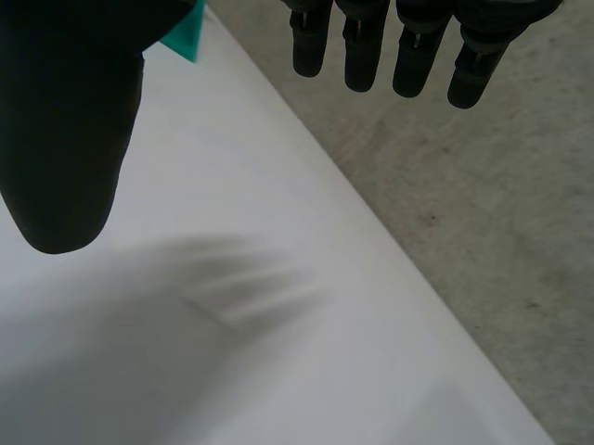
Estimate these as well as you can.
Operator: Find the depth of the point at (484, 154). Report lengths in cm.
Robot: 59.5cm.
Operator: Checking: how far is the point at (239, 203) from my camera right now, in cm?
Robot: 33.3cm.
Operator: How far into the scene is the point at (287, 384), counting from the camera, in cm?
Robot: 22.5cm.
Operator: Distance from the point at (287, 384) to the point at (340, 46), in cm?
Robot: 67.5cm.
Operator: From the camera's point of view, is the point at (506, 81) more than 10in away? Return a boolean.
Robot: True
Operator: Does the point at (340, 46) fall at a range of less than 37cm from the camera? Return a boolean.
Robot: False
